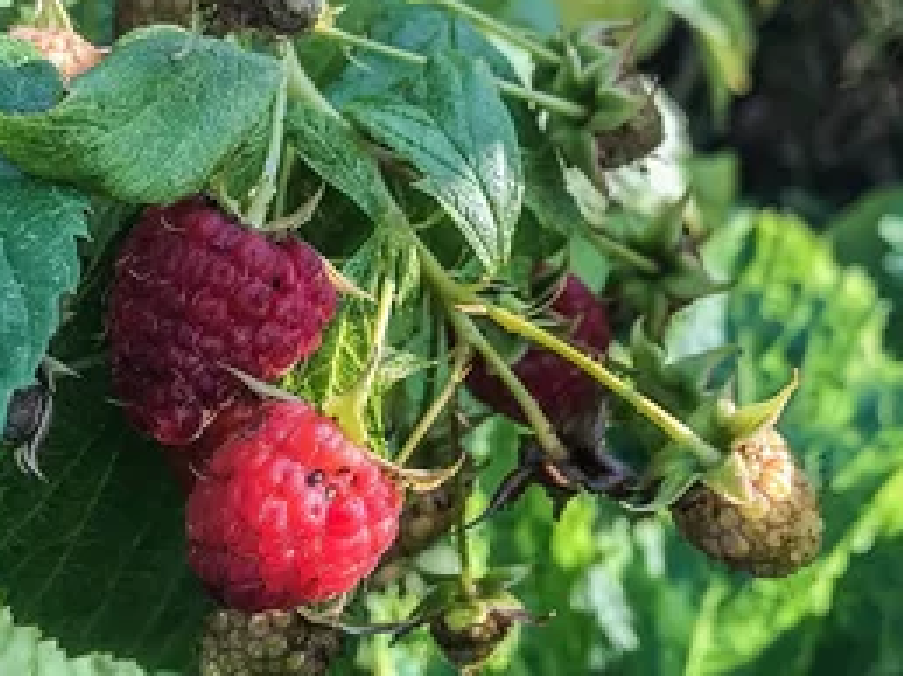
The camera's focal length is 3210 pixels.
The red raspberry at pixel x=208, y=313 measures 0.7 inches across.
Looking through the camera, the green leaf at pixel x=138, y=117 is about 9.8 inches away.
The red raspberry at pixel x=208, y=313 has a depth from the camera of 10.0 inches.
